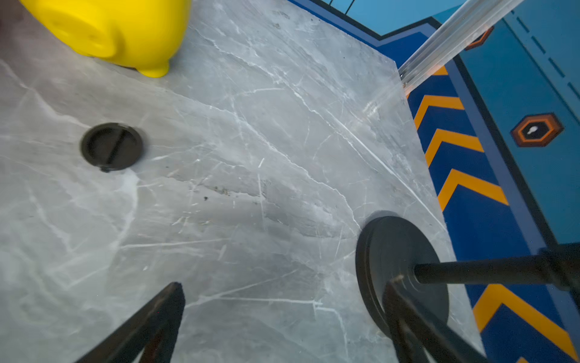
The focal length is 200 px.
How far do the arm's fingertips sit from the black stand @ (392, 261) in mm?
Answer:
156
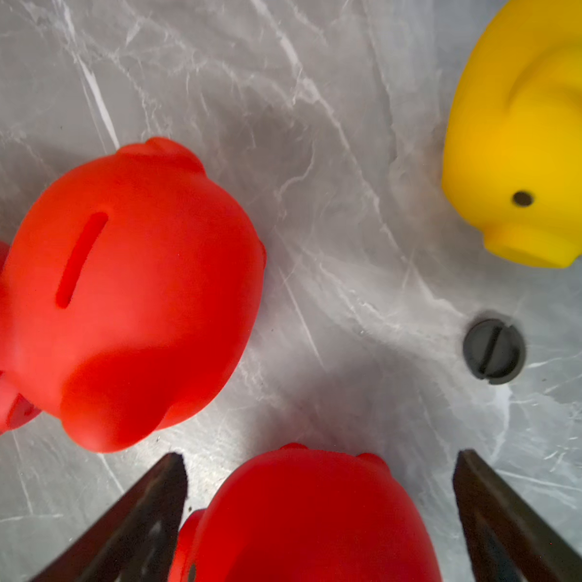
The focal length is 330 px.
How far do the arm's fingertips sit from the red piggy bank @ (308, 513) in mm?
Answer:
43
